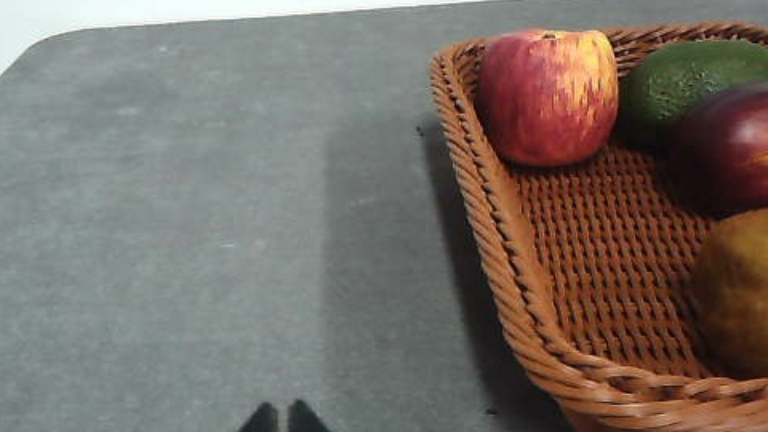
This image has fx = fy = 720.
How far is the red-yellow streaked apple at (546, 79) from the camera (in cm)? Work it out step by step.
Actual size ≈ 6.8 cm
Endpoints: (546, 29), (546, 165)
Apparent size = 165 - 29 = 136 px
Distance = focal length · actual size / apparent size = 720 · 6.8 / 136 = 36.0 cm
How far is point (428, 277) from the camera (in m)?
0.341
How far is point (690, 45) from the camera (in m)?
0.383
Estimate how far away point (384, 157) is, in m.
0.445
